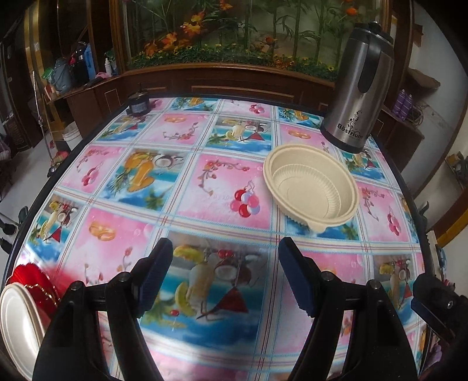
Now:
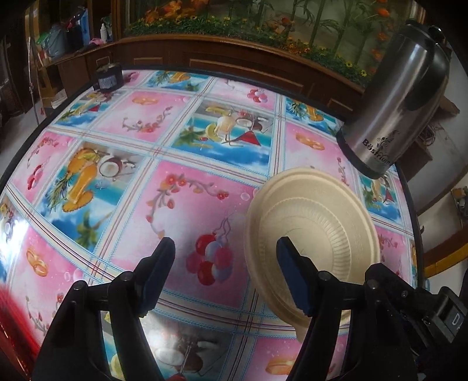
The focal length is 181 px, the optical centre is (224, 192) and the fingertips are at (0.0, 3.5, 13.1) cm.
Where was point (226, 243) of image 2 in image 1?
[253, 193]
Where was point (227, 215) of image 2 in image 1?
[251, 179]
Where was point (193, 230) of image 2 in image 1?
[231, 188]
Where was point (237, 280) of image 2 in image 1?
[264, 213]
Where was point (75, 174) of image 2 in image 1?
[134, 168]
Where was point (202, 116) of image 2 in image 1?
[221, 127]
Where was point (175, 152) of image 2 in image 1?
[209, 149]
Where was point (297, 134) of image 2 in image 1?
[289, 131]
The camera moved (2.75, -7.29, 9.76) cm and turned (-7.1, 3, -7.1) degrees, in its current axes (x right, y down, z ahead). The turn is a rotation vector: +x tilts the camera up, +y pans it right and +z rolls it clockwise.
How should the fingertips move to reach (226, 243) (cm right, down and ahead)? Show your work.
In image 1: (253, 193)
Lens distortion: small
Without the rotation = (253, 193) rotated by (7.1, -3, 7.1) degrees = (245, 174)
Disparity in y = 174 − 243 = -69 px
Pixels from centre = 174 − 192 = -18 px
Depth = (focal length × move down − pixels from centre × move ahead) / disparity = (181 × (-7.29) − (-18) × 9.76) / (-69) = (-1319.49 − (-175.68)) / (-69) = -1143.81 / (-69) = 16.6 cm
Right of the camera ≈ 0.2 cm
Down from the camera ≈ 4.8 cm
From the fingertips = (right, down, depth) − fingertips = (0.2, 4.8, 16.6) − (0.0, 3.5, 13.1) = (0.2, 1.3, 3.5) cm
Between the fingers? no
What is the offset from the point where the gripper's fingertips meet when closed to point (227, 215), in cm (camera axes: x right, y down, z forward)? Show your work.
In image 1: (251, 179)
Lens distortion: small
Without the rotation = (251, 179) rotated by (7.1, -3, 7.1) degrees = (245, 159)
Disparity in y = 159 − 215 = -56 px
Pixels from centre = 159 − 192 = -33 px
Depth = (focal length × move down − pixels from centre × move ahead) / disparity = (181 × (-7.29) − (-33) × 9.76) / (-56) = (-1319.49 − (-322.08)) / (-56) = -997.41 / (-56) = 17.8 cm
Right of the camera = (x − centre x) × depth / focal length = (227 − 224) × 17.8 / 181 = 0.3 cm
Down from the camera = (y − centre y) × depth / focal length = (215 − 192) × 17.8 / 181 = 2.3 cm
From the fingertips = (right, down, depth) − fingertips = (0.3, 2.3, 17.8) − (0.0, 3.5, 13.1) = (0.3, -1.2, 4.7) cm
Between the fingers? no
